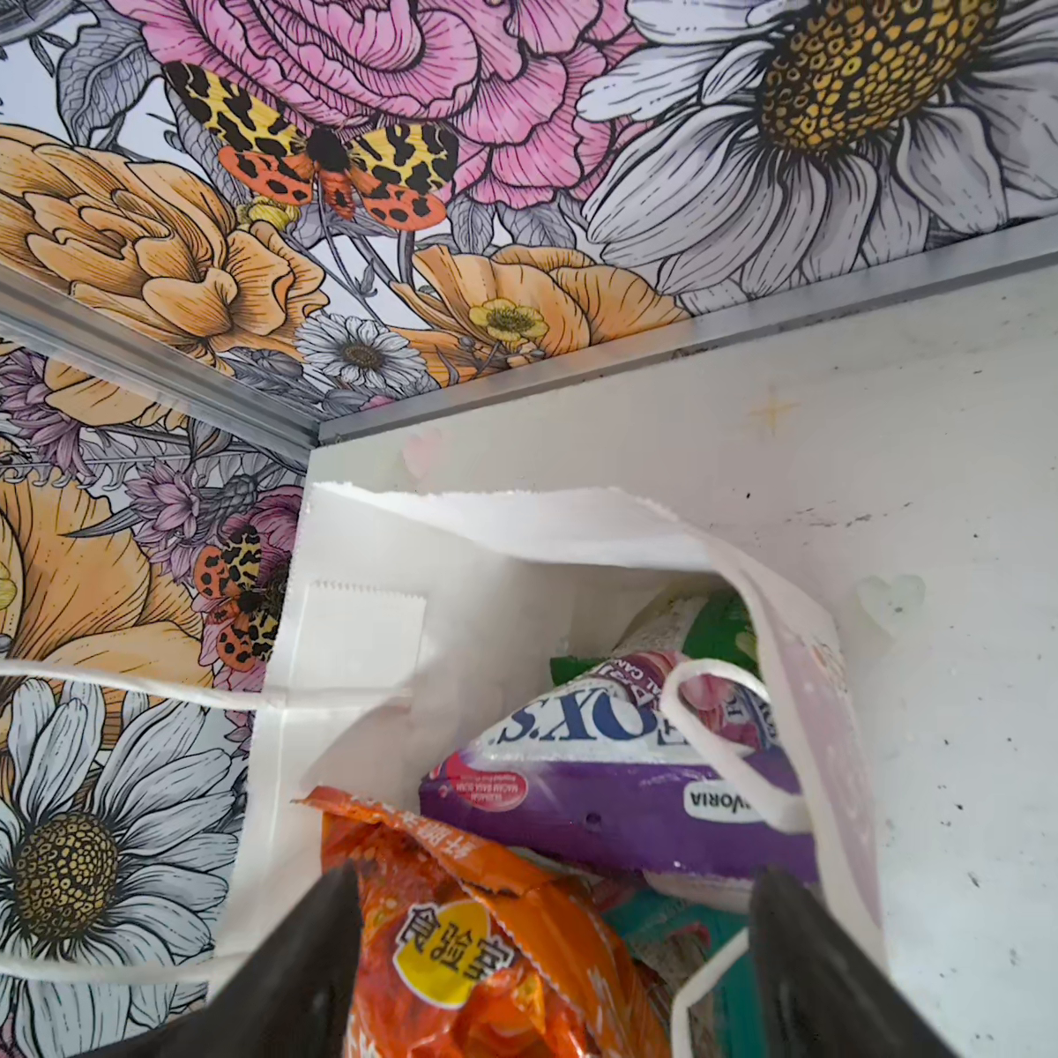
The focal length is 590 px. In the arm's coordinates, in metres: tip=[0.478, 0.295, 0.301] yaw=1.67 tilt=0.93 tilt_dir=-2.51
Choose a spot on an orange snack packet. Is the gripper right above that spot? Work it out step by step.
Orange snack packet: at (496, 972)
Where the gripper would land: (843, 794)
Gap right in the picture ≈ -0.042 m
Gap up in the picture ≈ -0.025 m
Picture right, in the arm's axes = (cos(yaw), sin(yaw)) = (cos(1.67), sin(1.67)) = (-0.099, 0.995)
Picture up, in the arm's axes = (-sin(yaw), cos(yaw)) = (-0.995, -0.099)
Move = gap right * picture right + gap up * picture up = -0.042 * (-0.099, 0.995) + (-0.025) * (-0.995, -0.099) = (0.029, -0.039) m
New position = tip + move = (0.478, 0.295) + (0.029, -0.039) = (0.507, 0.256) m
Length of the move = sqrt(0.029^2 + (-0.039)^2) = 0.049 m
Lined up (within 0.02 m)? 0.049 >= 0.02, so no
